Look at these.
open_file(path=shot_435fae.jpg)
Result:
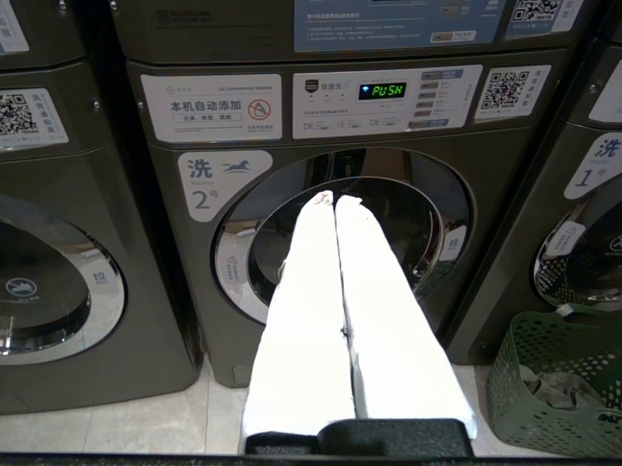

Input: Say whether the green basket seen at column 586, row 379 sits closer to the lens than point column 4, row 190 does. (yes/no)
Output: no
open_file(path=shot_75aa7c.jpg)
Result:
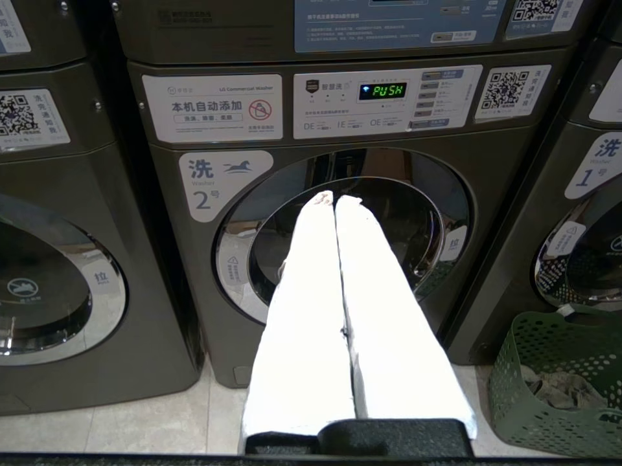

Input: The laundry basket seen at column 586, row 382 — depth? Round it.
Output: 126 centimeters
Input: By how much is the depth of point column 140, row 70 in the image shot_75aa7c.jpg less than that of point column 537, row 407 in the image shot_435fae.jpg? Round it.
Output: 46 centimeters
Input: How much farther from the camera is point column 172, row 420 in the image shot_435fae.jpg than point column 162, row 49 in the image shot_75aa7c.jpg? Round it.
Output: 66 centimeters
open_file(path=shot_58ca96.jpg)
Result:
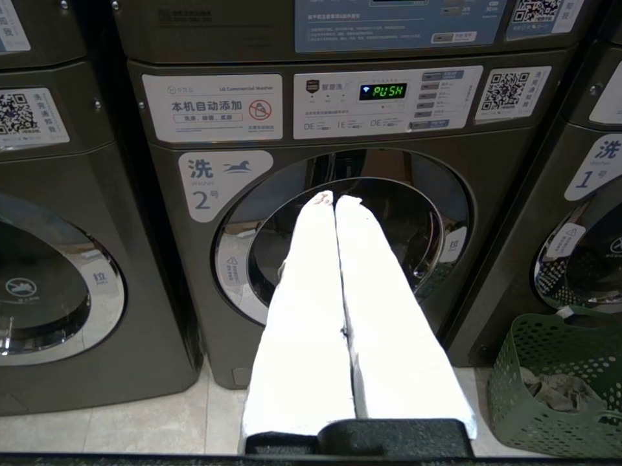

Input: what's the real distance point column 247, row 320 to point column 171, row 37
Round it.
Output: 66 centimeters
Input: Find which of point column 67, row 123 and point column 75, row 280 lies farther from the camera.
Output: point column 75, row 280
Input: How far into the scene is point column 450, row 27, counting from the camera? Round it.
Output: 58 centimeters
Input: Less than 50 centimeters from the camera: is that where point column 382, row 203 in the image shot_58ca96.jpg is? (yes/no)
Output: no
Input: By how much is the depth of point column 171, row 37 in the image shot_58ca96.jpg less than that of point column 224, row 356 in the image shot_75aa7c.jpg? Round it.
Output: 60 centimeters
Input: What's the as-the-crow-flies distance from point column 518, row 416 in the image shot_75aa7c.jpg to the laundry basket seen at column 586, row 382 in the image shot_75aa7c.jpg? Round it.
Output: 32 centimeters
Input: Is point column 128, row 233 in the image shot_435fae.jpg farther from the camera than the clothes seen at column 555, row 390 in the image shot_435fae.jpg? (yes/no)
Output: no
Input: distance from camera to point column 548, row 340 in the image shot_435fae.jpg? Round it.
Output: 121 centimeters
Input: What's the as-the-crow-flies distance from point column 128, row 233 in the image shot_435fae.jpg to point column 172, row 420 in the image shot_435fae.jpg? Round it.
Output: 68 centimeters
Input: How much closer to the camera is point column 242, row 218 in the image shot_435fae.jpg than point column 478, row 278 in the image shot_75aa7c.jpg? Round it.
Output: 32 centimeters
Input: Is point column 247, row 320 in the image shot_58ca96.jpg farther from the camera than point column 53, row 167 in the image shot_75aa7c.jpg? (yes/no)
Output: yes
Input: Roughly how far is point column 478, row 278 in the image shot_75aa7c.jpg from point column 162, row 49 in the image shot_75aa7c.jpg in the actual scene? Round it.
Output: 90 centimeters
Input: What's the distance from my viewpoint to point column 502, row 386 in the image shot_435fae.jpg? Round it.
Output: 117 centimeters
